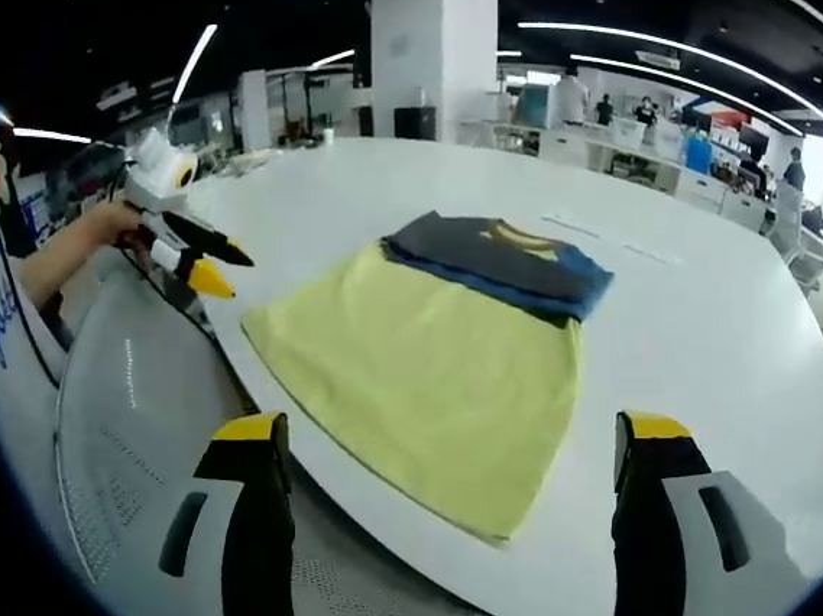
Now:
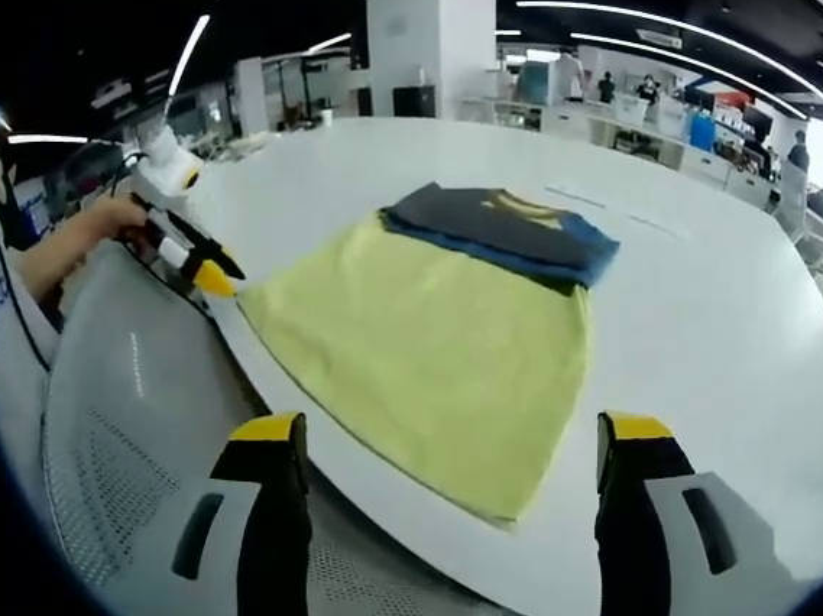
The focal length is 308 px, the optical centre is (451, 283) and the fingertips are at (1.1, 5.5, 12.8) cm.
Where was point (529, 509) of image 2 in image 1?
[521, 528]
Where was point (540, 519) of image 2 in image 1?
[532, 538]
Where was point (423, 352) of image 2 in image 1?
[421, 381]
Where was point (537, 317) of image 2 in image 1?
[531, 349]
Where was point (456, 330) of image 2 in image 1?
[453, 361]
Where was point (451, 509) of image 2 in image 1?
[449, 528]
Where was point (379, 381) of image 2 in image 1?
[380, 408]
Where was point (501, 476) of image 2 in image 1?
[494, 498]
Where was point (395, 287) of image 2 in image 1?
[395, 317]
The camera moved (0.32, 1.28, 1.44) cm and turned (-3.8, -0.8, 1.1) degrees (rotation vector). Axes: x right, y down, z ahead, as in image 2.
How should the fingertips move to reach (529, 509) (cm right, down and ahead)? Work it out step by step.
In image 1: (521, 528)
Lens distortion: too large to triangulate
Depth: about 15.2 cm
Right of the camera: about 4.9 cm
Down from the camera: about 14.3 cm
Offset = (right, down, depth) - fingertips = (4.9, 14.3, 15.2) - (1.1, 5.5, 12.8) = (3.8, 8.8, 2.4) cm
Between the fingers? no
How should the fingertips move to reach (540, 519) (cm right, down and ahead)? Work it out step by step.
In image 1: (532, 538)
Lens distortion: too large to triangulate
Depth: about 14.5 cm
Right of the camera: about 5.6 cm
Down from the camera: about 14.9 cm
Offset = (right, down, depth) - fingertips = (5.6, 14.9, 14.5) - (1.1, 5.5, 12.8) = (4.5, 9.4, 1.7) cm
Between the fingers? no
